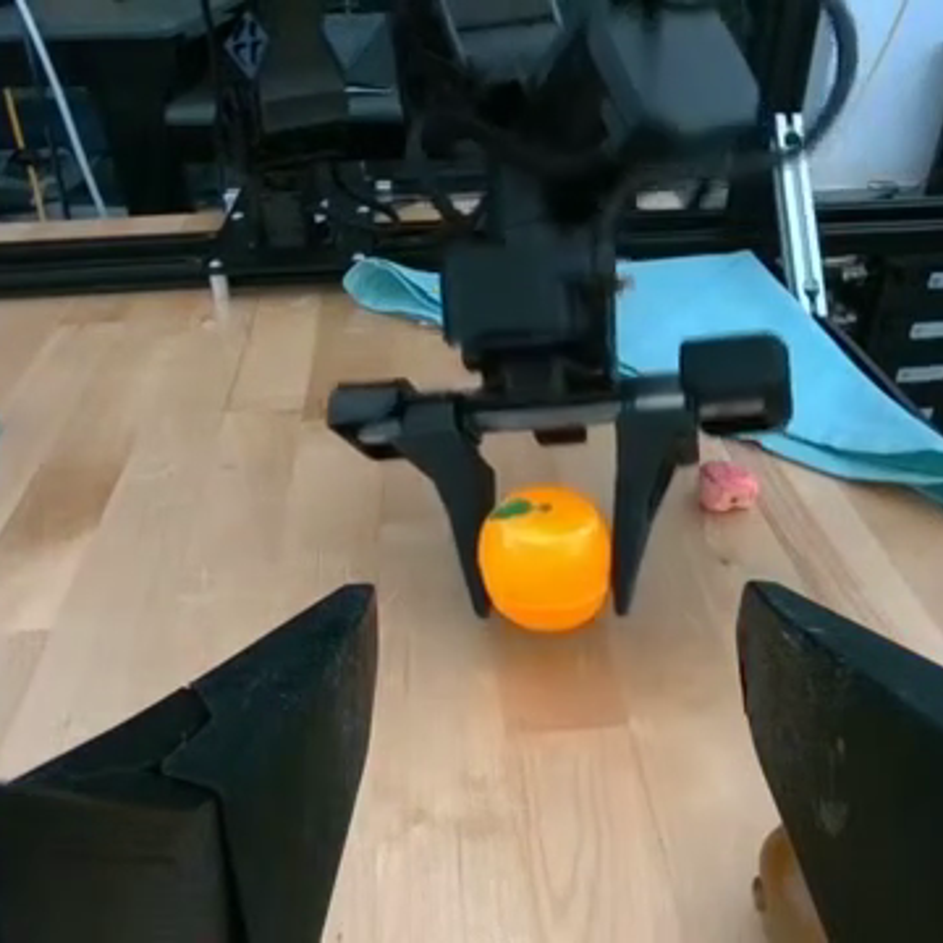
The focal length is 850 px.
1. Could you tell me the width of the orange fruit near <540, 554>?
49 millimeters
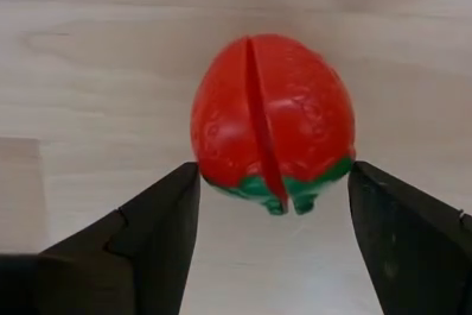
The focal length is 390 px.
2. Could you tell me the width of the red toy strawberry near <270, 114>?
42 millimeters
